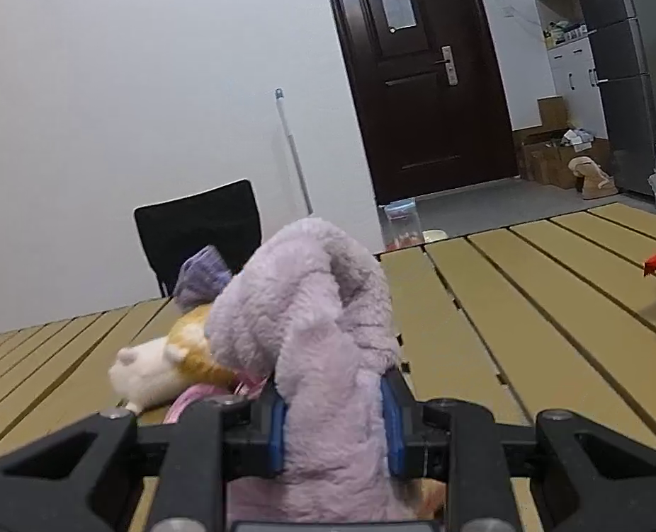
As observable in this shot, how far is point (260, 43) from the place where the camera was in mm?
1727

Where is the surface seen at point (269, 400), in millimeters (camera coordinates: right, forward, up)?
(-13, 110, -29)

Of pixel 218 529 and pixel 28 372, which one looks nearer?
pixel 218 529

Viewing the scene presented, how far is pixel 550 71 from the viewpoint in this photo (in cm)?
376.6

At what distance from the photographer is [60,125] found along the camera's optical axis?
180.7 cm

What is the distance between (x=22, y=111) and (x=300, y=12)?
1.169m

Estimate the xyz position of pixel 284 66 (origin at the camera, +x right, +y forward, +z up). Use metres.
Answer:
(-0.154, 1.744, 0.697)

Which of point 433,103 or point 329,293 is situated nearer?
point 329,293

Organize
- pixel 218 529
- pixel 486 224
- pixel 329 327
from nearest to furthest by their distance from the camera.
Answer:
pixel 218 529
pixel 329 327
pixel 486 224

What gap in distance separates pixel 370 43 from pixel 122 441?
4.151 meters

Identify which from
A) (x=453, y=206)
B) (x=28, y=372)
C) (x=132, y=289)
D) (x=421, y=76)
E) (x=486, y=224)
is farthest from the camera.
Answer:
(x=421, y=76)

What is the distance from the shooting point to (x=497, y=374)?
32.1 centimetres

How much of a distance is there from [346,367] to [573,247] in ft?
1.600

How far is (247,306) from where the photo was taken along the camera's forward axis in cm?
12.8

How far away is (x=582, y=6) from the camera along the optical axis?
248.0 centimetres

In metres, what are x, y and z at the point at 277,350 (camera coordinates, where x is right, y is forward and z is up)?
(-0.012, 0.124, -0.020)

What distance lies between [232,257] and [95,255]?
2.669 feet

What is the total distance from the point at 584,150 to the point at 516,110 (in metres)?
0.891

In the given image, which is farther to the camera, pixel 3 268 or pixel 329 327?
pixel 3 268

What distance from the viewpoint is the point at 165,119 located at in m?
1.797

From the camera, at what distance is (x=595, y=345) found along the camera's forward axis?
1.043 feet

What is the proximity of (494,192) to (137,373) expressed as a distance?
11.777 ft

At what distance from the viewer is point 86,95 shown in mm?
1780
